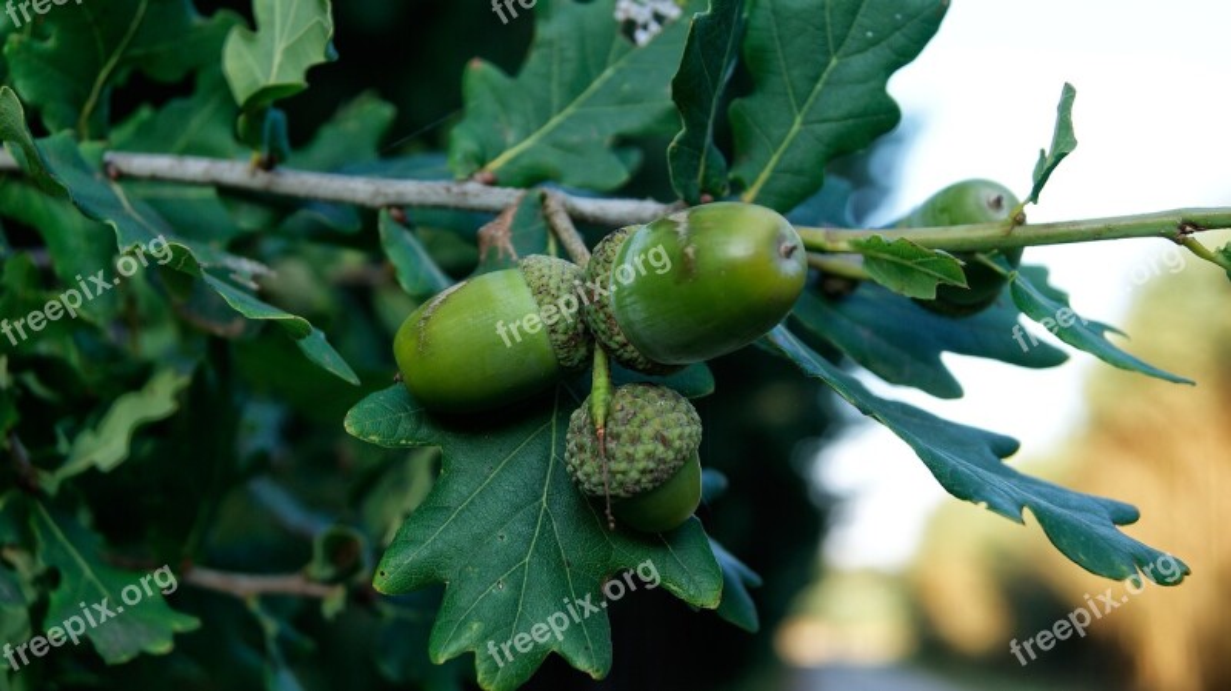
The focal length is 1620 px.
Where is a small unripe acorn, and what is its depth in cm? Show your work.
Pixel: (693, 285)
Opposite edges: (587, 320), (802, 247)
Apparent size = sqrt((802 - 587)^2 + (320 - 247)^2) = 227 px
Actual size ≈ 2.6 cm
Distance from the camera = focal length * actual size / apparent size = 1620 * 2.6 / 227 = 18.6 cm
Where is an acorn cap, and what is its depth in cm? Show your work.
Pixel: (605, 307)
Opposite edges: (599, 243), (630, 368)
Apparent size = sqrt((630 - 599)^2 + (368 - 243)^2) = 129 px
Actual size ≈ 1.6 cm
Distance from the camera = focal length * actual size / apparent size = 1620 * 1.6 / 129 = 20.1 cm
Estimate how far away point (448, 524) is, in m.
0.20
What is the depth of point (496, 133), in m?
0.27
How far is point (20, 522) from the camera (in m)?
0.26
